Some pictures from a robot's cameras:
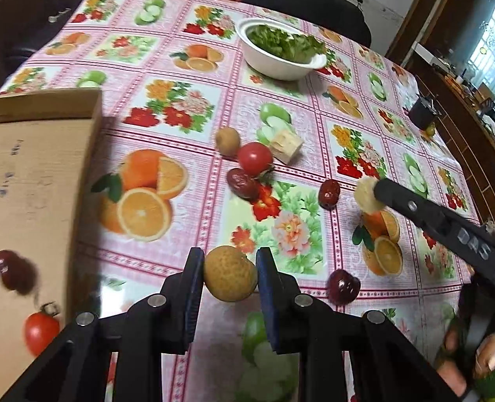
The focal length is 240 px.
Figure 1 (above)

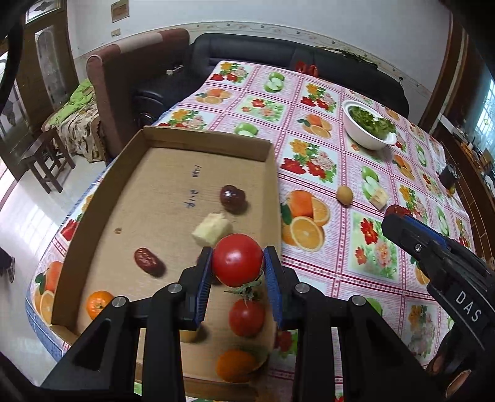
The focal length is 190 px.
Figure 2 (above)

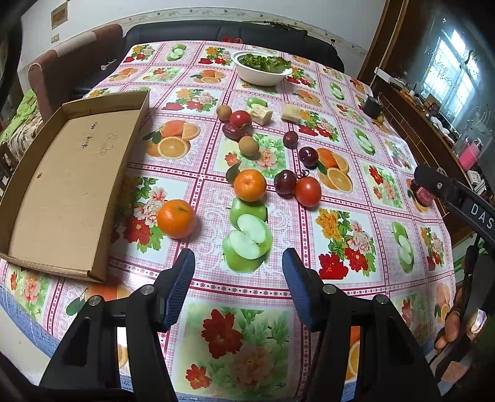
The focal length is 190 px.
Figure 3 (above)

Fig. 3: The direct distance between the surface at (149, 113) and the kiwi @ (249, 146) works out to 19 centimetres.
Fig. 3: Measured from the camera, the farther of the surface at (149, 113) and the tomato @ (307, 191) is the surface at (149, 113).
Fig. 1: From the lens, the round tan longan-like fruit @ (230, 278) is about 11 centimetres away.
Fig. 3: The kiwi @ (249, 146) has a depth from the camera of 23 centimetres.
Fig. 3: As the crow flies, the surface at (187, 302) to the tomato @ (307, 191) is 16 centimetres.
